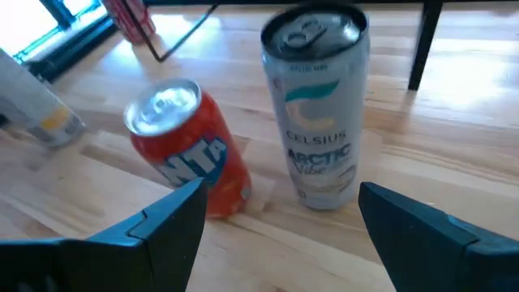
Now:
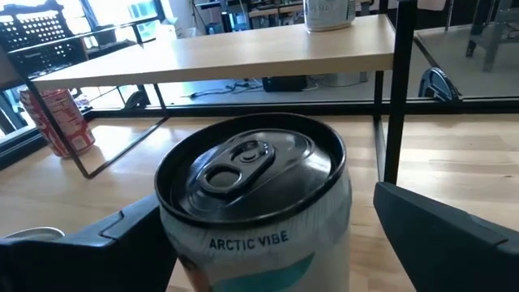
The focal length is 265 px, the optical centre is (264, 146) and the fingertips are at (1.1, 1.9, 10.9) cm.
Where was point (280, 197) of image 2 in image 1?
[327, 49]
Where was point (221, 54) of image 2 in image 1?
out of view
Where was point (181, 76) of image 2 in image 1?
out of view
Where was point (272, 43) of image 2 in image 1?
out of view
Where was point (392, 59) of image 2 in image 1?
out of view
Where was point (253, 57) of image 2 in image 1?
out of view
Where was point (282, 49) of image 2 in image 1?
out of view
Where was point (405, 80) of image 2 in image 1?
out of view
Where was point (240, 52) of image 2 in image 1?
out of view
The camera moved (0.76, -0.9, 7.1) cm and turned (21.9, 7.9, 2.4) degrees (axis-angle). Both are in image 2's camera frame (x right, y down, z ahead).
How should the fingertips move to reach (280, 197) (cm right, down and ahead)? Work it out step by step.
Same point in image 1: (327, 49)
Lens distortion: small
Corrected for the turn = (327, 49) rotated by (-21.9, -7.9, -2.4) degrees = (285, 154)
Shift in y = 154 - 197 = -43 px
Pixels from centre = 154 - 146 = 8 px
Depth = (focal length × move down - pixels from centre × move ahead) / shift = (265 × (-0.9) - 8 × 7.1) / (-43) = (-238.5 - 56.8) / (-43) = -295.3 / (-43) = 6.9 cm
Right of the camera = (x - centre x) × depth / focal length = (280 - 264) × 6.9 / 265 = 0.4 cm
Down from the camera = (y - centre y) × depth / focal length = (197 - 146) × 6.9 / 265 = 1.3 cm
From the fingertips = (right, down, depth) - fingertips = (0.4, 1.3, 6.9) - (1.1, 1.9, 10.9) = (-0.7, -0.6, -4.0) cm
Between the fingers? no
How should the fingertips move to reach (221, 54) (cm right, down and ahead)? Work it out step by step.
Same point in image 1: out of view, so can't triangulate
Depth ≈ 27.0 cm
Right of the camera = (x - centre x) × depth / focal length = (221 - 264) × 27.0 / 265 = -4.4 cm
Down from the camera = (y - centre y) × depth / focal length = (54 - 146) × 27.0 / 265 = -9.4 cm
From the fingertips = (right, down, depth) - fingertips = (-4.4, -9.4, 27.0) - (1.1, 1.9, 10.9) = (-5.5, -11.3, 16.1) cm
Between the fingers? no
